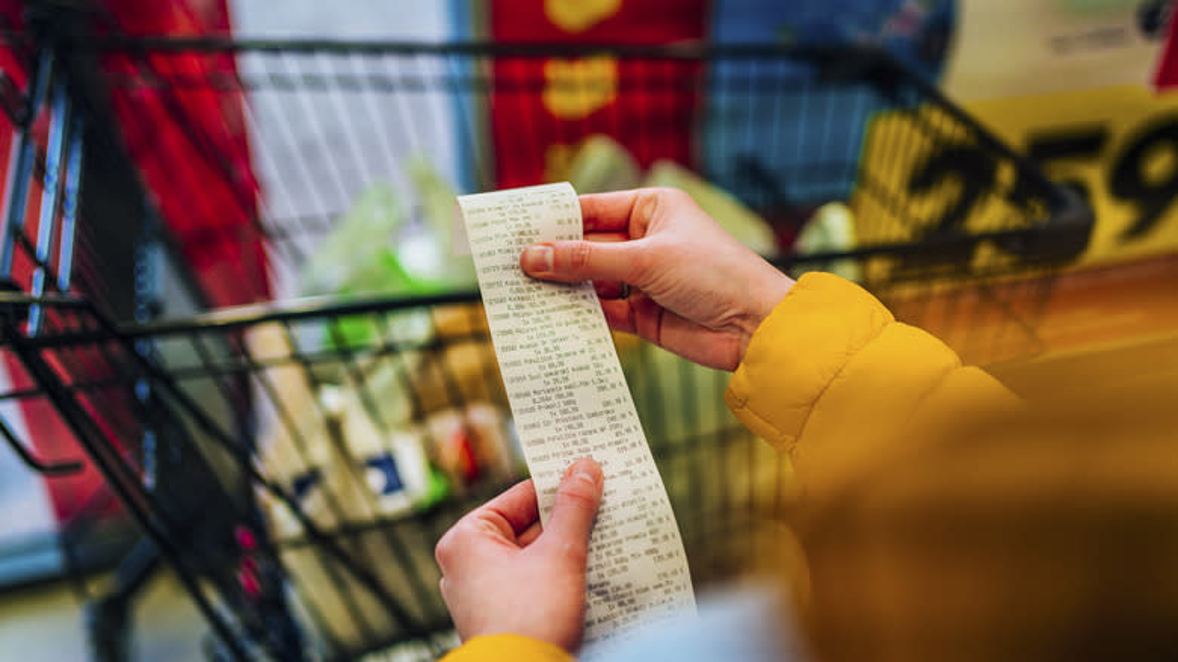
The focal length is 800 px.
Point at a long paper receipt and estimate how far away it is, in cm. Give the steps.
Pixel: (576, 410)
Endpoints: (499, 192), (648, 623)
Apparent span = √((648 − 499)² + (623 − 192)²) = 456 px
Real span ≈ 27.0 cm
Depth = focal length × real span / apparent span = 800 × 27.0 / 456 = 47.4 cm
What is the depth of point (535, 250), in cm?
48.9
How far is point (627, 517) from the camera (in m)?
0.447
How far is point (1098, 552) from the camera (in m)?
0.299
